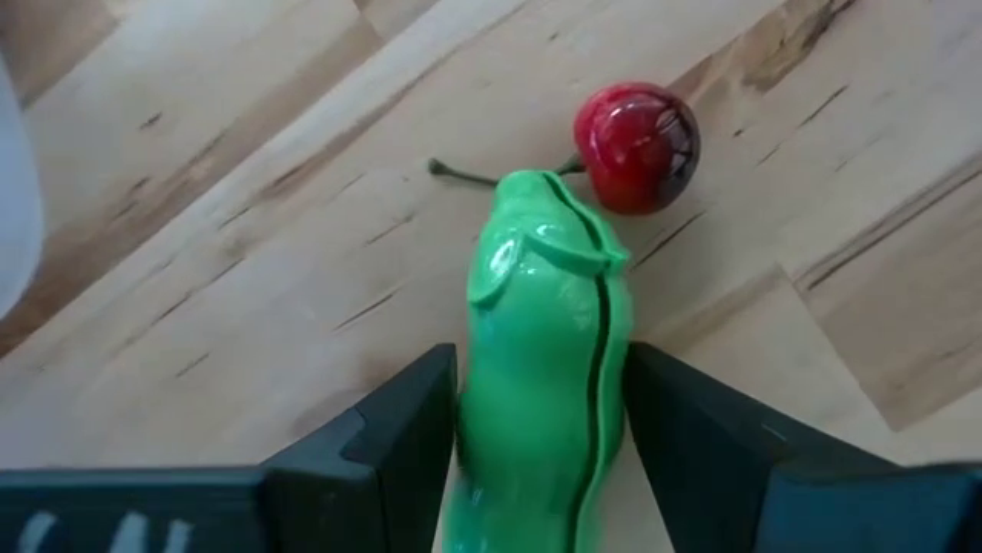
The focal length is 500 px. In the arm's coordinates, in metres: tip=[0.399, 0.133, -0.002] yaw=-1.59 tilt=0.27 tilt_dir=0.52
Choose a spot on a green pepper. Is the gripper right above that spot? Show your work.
Green pepper: at (540, 354)
Where the gripper would land: (542, 363)
Offset right in the image: about 0.001 m
Offset up in the image: about 0.009 m
Image right, in the arm's axes = (cos(yaw), sin(yaw)) = (cos(-1.59), sin(-1.59)) = (-0.019, -1.000)
Image up, in the arm's axes = (-sin(yaw), cos(yaw)) = (1.000, -0.019)
Move = offset right * image right + offset up * image up = 0.001 * (-0.019, -1.000) + 0.009 * (1.000, -0.019) = (0.009, -0.001) m
New position = tip + move = (0.399, 0.133) + (0.009, -0.001) = (0.408, 0.132) m
Length of the move = sqrt(0.009^2 + (-0.001)^2) = 0.009 m
Lined up (within 0.02 m)? 0.009 < 0.02, so yes
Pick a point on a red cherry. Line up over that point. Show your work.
Red cherry: at (637, 145)
Where the gripper would land: (542, 363)
Offset right in the image: about 0.017 m
Offset up in the image: about 0.045 m
Image right, in the arm's axes = (cos(yaw), sin(yaw)) = (cos(-1.59), sin(-1.59)) = (-0.019, -1.000)
Image up, in the arm's axes = (-sin(yaw), cos(yaw)) = (1.000, -0.019)
Move = offset right * image right + offset up * image up = 0.017 * (-0.019, -1.000) + 0.045 * (1.000, -0.019) = (0.045, -0.018) m
New position = tip + move = (0.399, 0.133) + (0.045, -0.018) = (0.444, 0.115) m
Length of the move = sqrt(0.045^2 + (-0.018)^2) = 0.048 m
Lined up before the move (within 0.02 m)? 0.048 >= 0.02, so no
